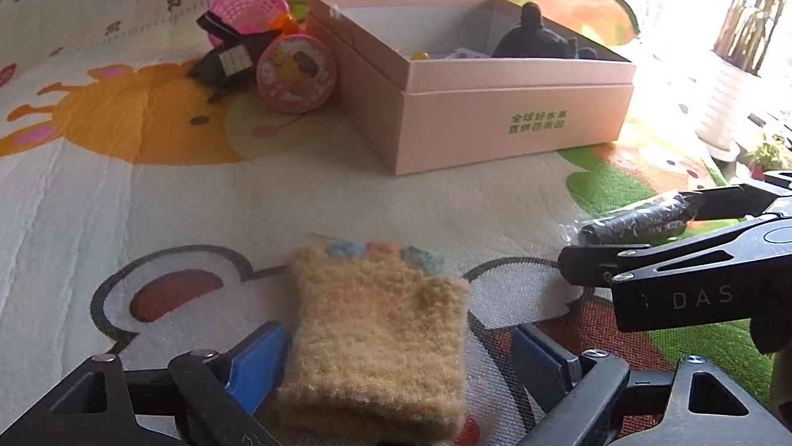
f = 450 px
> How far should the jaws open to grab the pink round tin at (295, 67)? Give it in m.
Approximately 0.057 m.
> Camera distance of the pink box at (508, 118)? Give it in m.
Around 0.264 m.
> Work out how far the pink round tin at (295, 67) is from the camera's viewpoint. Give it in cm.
It's about 29.6 cm away.
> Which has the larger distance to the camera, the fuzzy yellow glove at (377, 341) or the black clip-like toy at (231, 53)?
The black clip-like toy is farther.
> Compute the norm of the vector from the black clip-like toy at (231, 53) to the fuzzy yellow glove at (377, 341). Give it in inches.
It's about 12.6 in.
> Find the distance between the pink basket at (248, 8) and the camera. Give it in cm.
39.1 cm.
